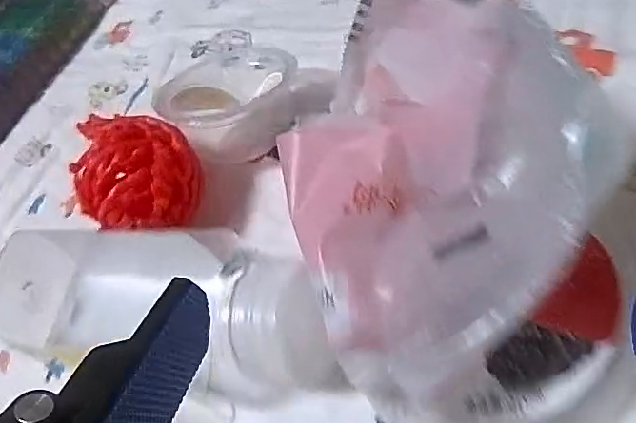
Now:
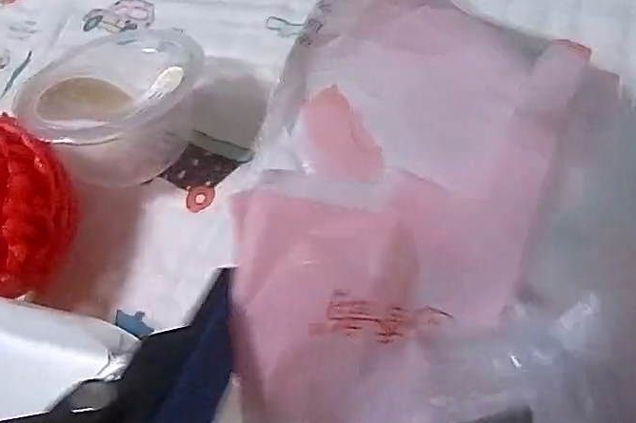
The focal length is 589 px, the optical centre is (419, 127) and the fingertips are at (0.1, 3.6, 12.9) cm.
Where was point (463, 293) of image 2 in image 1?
[442, 174]
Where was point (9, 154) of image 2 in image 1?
[152, 136]
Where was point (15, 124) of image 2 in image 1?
[153, 117]
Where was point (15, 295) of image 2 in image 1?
[160, 232]
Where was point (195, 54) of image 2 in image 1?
[290, 63]
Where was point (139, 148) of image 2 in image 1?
[250, 134]
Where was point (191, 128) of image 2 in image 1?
[291, 120]
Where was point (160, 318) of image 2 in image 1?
[272, 251]
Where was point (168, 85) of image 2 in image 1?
[271, 85]
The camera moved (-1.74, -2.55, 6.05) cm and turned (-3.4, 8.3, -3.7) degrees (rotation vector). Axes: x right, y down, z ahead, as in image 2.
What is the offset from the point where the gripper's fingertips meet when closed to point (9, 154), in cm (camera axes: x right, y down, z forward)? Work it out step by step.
Match in image 1: (152, 136)
Lens distortion: too large to triangulate
Depth by eye: about 14.7 cm
Right of the camera: about -12.5 cm
Down from the camera: about 0.8 cm
From the fingertips = (right, down, depth) - fingertips = (-12.5, 0.8, 14.7) - (0.1, 3.6, 12.9) = (-12.6, -2.8, 1.8) cm
If I closed now, would that point be between the fingertips? no
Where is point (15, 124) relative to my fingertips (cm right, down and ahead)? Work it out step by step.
Match in image 1: (153, 117)
Lens distortion: noticeable, but triangulation still works here
With the camera's turn undone = (153, 117) rotated by (3.4, -8.3, 3.7) degrees = (44, 58)
Disparity in y = 58 - 124 = -66 px
Pixels from centre = 58 - 127 = -69 px
Depth = (focal length * move down - pixels from centre * move ahead) / disparity = (589 * (-2.55) - (-69) * 6.05) / (-66) = (-1501.95 - (-417.45)) / (-66) = -1084.5 / (-66) = 16.4 cm
Right of the camera: about -13.6 cm
Down from the camera: about -0.1 cm
From the fingertips = (right, down, depth) - fingertips = (-13.6, -0.1, 16.4) - (0.1, 3.6, 12.9) = (-13.7, -3.7, 3.5) cm
If I closed now, would that point be between the fingertips? no
